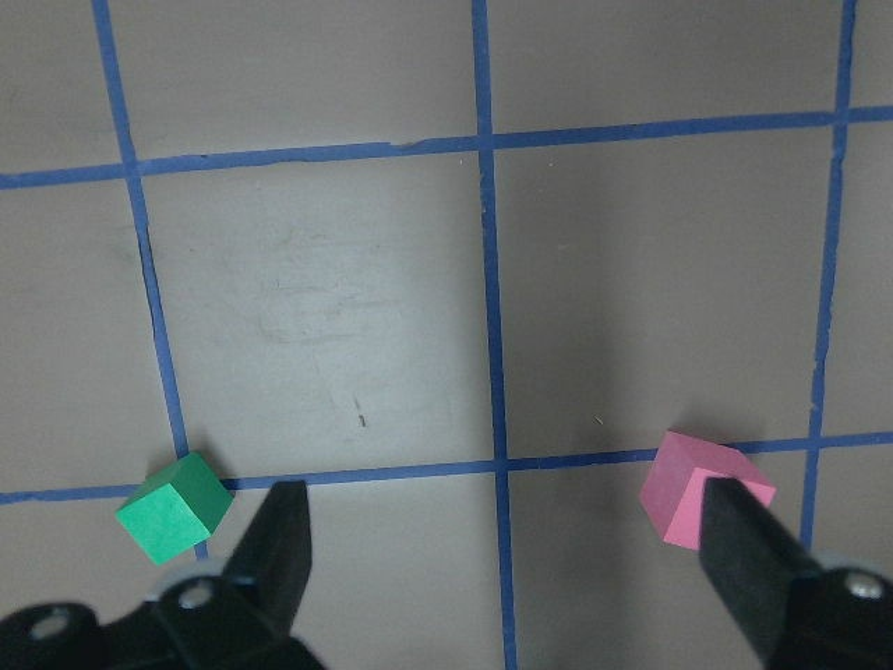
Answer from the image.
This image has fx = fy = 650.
<question>Please estimate how far the green cube lies ahead of the gripper tips along its pointing axis. Answer in a sentence.</question>
<answer>The forward offset of the green cube from the gripper's fingertips along the gripper's pointing direction is 10.2 inches.</answer>
<question>Before approaching the green cube, how far must I move horizontally and vertically to be lined up? Answer in a sentence.</question>
<answer>Lining up the fingers on the green cube means moving them 8.3 inches to the left and 5.4 inches down.</answer>
